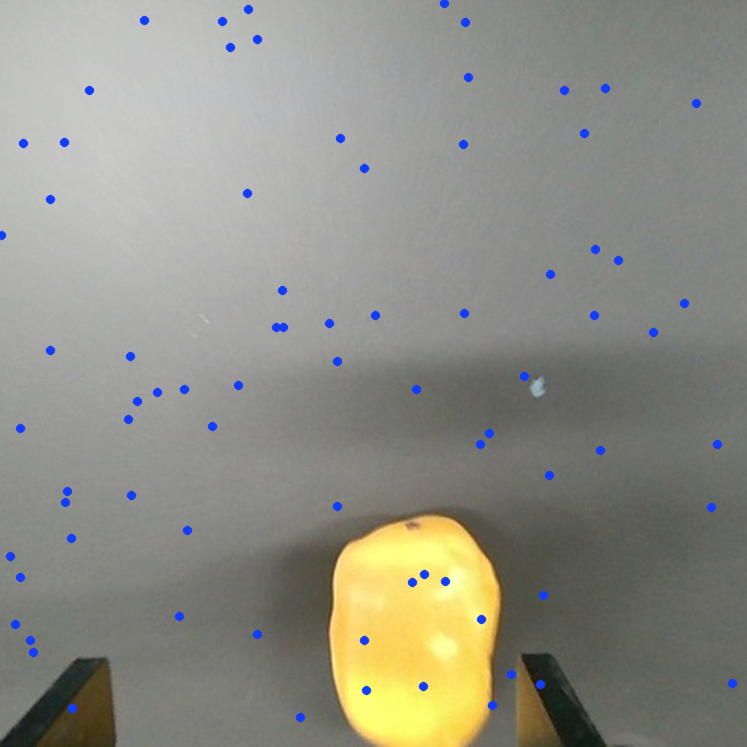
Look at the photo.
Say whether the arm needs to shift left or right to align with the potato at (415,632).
Right
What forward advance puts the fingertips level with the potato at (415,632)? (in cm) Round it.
About 7 centimetres
